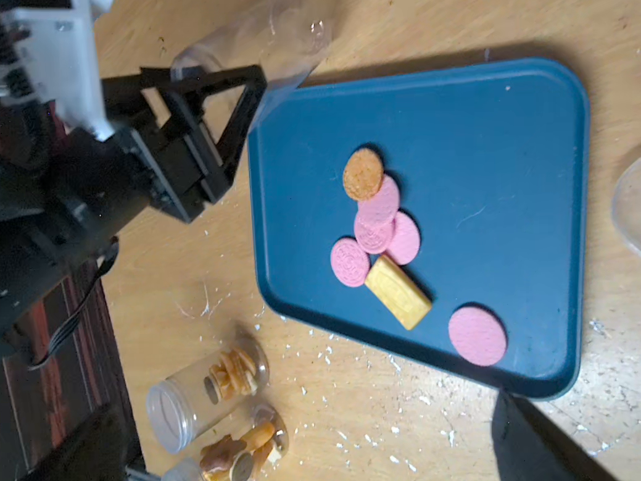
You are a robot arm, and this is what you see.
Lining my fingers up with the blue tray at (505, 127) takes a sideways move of 13.7 centimetres to the right.
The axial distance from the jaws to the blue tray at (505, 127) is 21.2 centimetres.
